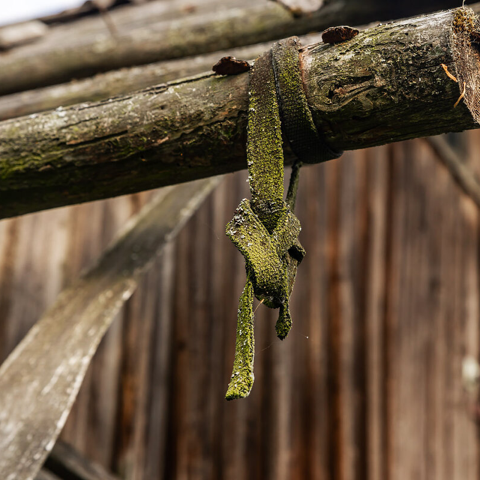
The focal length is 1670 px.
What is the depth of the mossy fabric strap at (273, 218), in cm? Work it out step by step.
Edges: (296, 38), (239, 399)
Actual size ≈ 27.5 cm
Size in the image = √((296 − 239)² + (399 − 38)²) = 365 px
Distance from the camera = focal length × actual size / size in the image = 1670 × 27.5 / 365 = 125.8 cm
